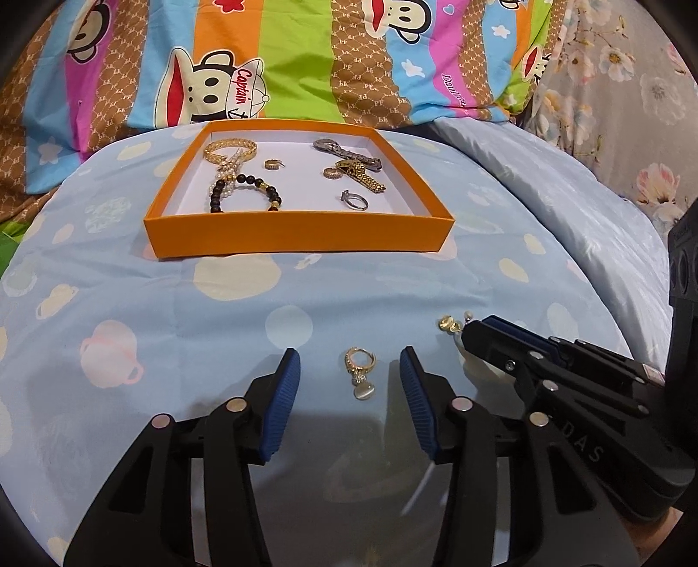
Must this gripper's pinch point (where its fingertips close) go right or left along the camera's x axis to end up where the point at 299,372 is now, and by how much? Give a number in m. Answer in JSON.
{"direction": "left", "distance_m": 0.023}

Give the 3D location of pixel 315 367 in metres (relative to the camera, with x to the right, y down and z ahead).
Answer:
(-0.017, 0.041, 0.126)

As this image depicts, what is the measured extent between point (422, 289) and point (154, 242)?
0.176 m

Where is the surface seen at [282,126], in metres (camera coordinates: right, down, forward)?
(-0.080, -0.189, 0.279)

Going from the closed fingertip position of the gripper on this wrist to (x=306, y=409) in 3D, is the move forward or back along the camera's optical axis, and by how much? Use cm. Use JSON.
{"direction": "back", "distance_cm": 1.9}

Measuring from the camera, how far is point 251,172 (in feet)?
0.760

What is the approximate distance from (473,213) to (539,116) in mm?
1064

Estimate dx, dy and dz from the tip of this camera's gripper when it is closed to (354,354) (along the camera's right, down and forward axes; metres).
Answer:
(0.003, 0.002, 0.004)

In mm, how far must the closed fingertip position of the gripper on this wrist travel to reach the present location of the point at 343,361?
5

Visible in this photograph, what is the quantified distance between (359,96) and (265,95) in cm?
17.9

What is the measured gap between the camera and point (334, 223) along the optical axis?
0.526ft

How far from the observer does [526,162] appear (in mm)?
417

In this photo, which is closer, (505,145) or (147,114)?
(147,114)

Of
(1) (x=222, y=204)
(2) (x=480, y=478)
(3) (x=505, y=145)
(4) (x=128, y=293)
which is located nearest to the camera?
(2) (x=480, y=478)

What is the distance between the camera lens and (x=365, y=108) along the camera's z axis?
446 millimetres

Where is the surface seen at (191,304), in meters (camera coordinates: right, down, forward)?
(-0.088, 0.012, 0.132)

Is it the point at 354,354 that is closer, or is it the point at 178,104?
the point at 354,354

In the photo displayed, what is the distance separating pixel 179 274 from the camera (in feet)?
0.467

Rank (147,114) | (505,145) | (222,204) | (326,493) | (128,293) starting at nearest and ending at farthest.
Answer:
(326,493) → (128,293) → (222,204) → (147,114) → (505,145)

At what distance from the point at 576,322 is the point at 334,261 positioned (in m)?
0.235

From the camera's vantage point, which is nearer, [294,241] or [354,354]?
[354,354]

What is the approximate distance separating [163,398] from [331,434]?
0.268ft

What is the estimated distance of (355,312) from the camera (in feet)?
0.497

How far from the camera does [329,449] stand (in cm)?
10.1

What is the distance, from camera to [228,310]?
0.136 m

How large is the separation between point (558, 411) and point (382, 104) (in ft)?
1.758

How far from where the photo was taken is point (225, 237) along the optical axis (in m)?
0.148
